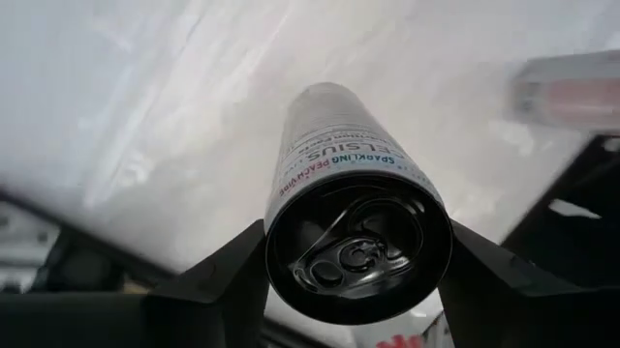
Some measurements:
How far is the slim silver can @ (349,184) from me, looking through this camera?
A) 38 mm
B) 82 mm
B

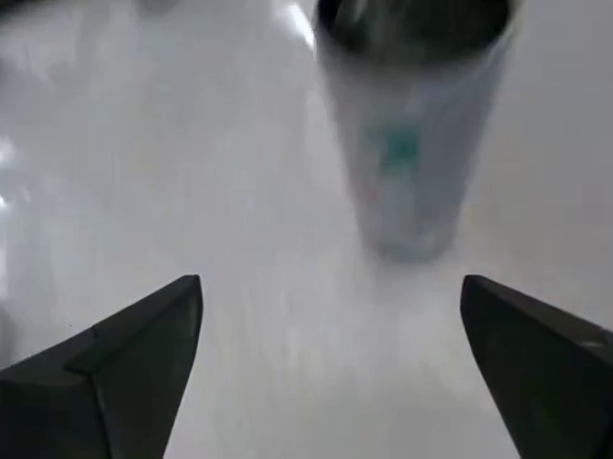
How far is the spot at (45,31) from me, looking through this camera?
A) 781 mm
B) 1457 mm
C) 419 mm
C

